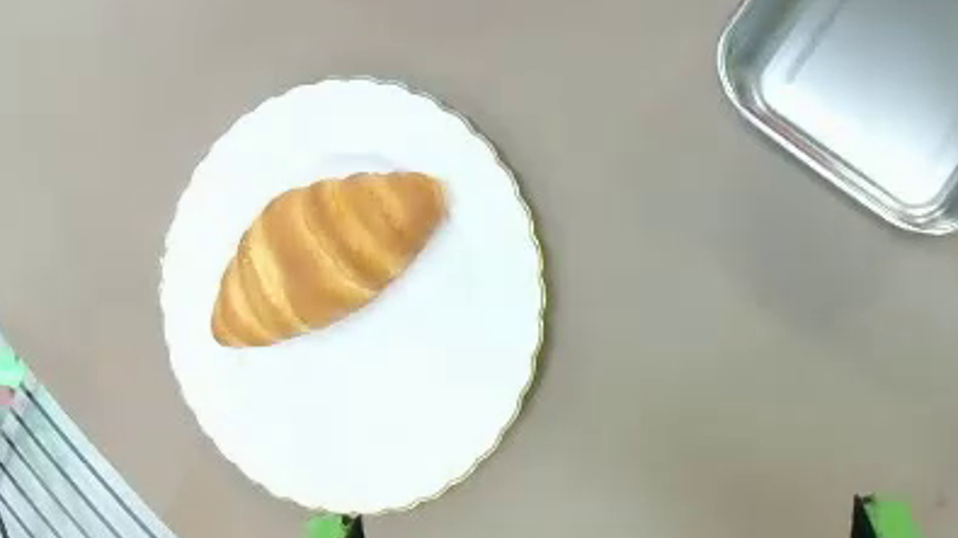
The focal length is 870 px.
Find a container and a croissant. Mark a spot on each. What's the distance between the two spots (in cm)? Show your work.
Container: at (905, 44), depth ≈ 37.3 cm
Croissant: at (323, 250), depth ≈ 41.1 cm
Gap in the image plane ≈ 29.0 cm
Depth gap = 41.1 − 37.3 = 3.8 cm
Total distance = √(gap in the image plane² + depth gap²) = √(29.0² + 3.8²) = 29.2 cm
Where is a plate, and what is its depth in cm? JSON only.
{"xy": [360, 415], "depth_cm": 42.3}
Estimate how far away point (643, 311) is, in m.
0.404
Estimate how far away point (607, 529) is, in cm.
40.9
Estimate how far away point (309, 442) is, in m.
0.429
